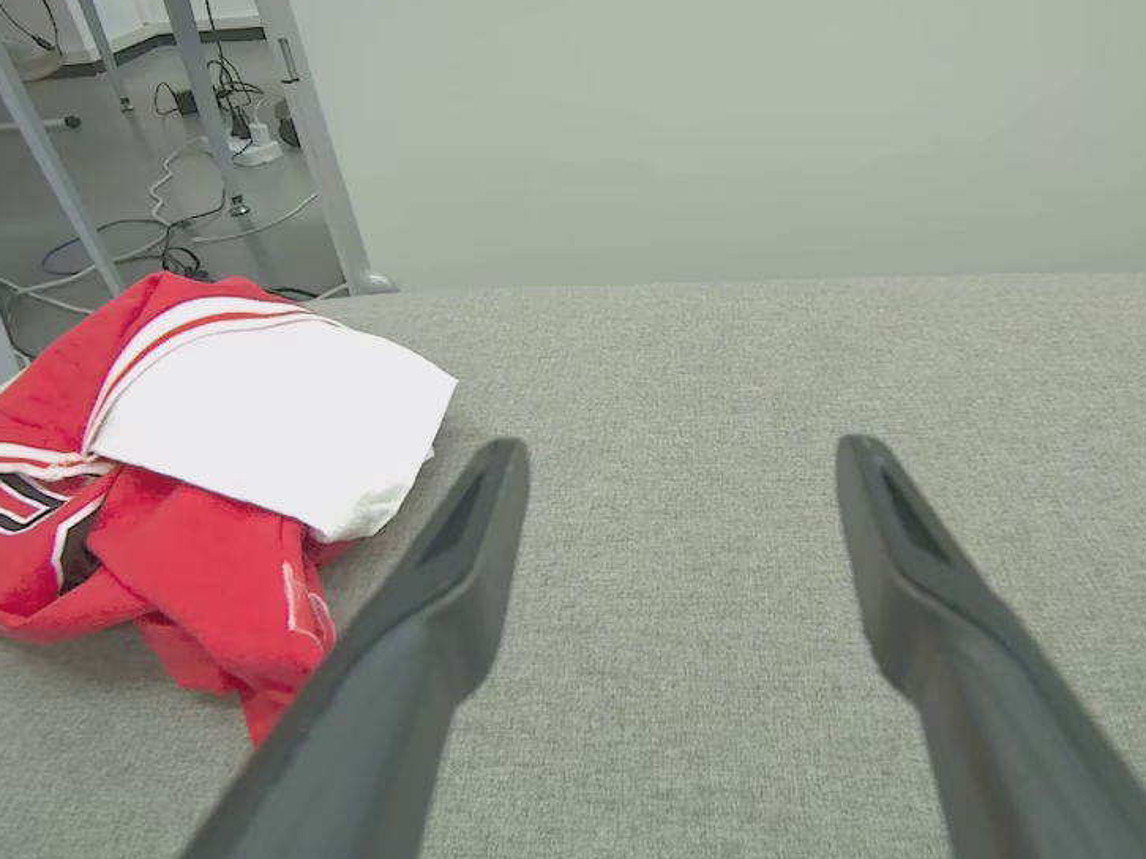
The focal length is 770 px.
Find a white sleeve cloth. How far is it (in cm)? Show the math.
Location: (281, 414)
Endpoints: (152, 363), (420, 466)
Span in the image = √((420 - 152)² + (466 - 363)²) = 287 px
True span ≈ 10.2 cm
Depth = focal length · true span / span in the image = 770 · 10.2 / 287 = 27.4 cm
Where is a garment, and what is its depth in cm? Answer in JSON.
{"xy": [51, 543], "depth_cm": 24.3}
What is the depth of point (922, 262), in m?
0.68
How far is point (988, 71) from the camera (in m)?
0.58
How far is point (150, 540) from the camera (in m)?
0.24
